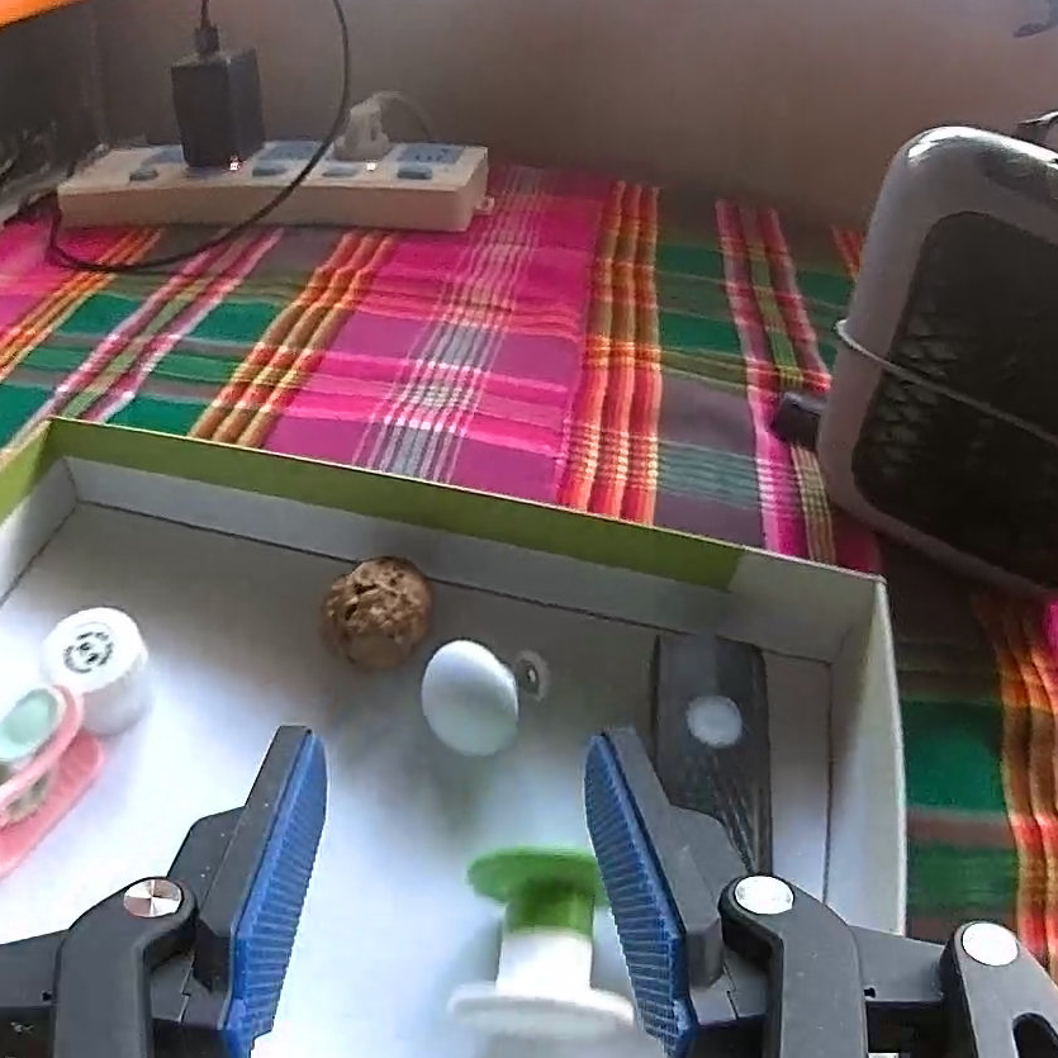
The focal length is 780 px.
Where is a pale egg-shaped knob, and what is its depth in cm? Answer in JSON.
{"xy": [470, 698], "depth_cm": 17.0}
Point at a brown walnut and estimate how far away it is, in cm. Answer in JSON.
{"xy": [379, 610], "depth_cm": 18.0}
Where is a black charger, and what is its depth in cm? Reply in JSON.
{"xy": [218, 108], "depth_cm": 37.1}
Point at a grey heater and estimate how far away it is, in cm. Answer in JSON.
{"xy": [1025, 363], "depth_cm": 16.3}
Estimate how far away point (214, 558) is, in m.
0.222
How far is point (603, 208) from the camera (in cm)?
41.1
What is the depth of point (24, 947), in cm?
7.1
